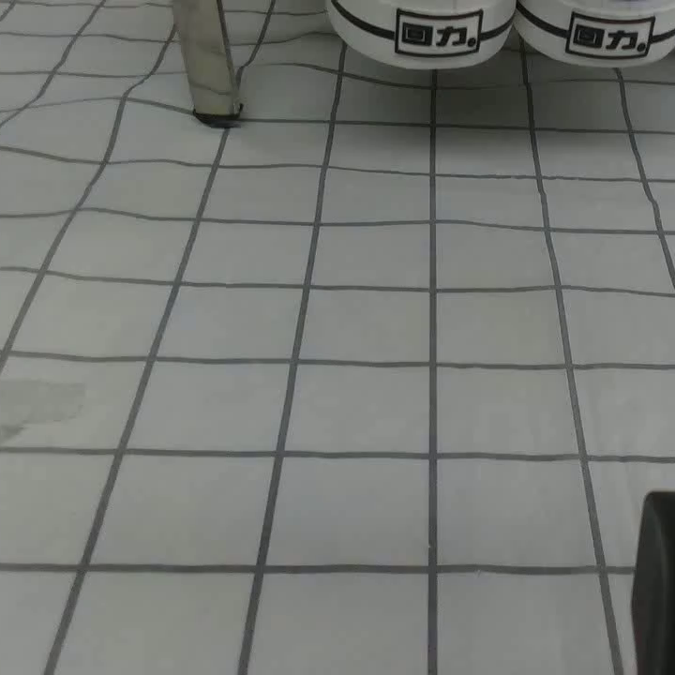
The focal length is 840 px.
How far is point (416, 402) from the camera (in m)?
0.279
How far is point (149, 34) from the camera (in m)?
0.458
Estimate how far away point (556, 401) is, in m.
0.282
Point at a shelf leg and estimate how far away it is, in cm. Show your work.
Pixel: (205, 57)
Opposite edges: (184, 64), (229, 55)
Span in pixels = sqrt((229 - 184)^2 + (64 - 55)^2) = 46 px
Physical span ≈ 2.0 cm
Distance = focal length * physical span / span in pixels = 840 * 2.0 / 46 = 36.5 cm
